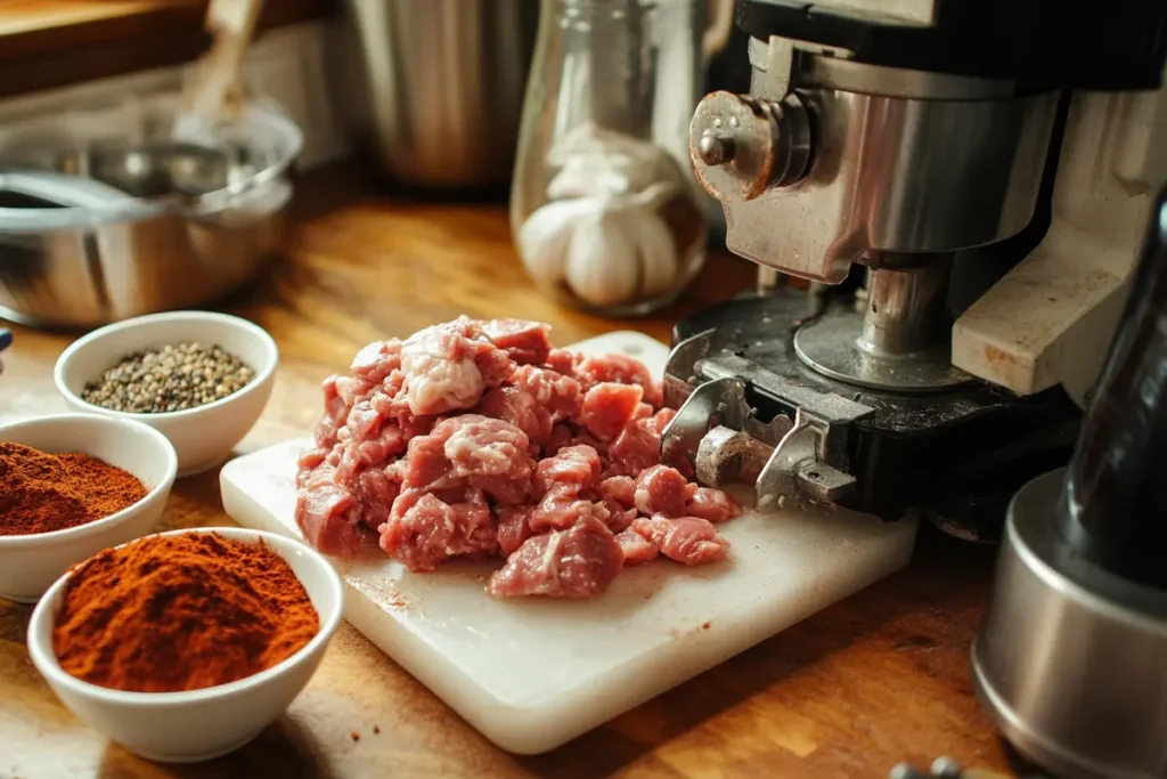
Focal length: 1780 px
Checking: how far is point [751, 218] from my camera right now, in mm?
675 millimeters
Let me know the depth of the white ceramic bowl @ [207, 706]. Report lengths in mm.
569 millimeters
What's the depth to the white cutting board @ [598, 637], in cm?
63.7 centimeters
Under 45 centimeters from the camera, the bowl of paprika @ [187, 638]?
no
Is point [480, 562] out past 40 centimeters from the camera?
yes
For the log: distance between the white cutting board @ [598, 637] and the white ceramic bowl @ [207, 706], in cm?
14.3 centimeters
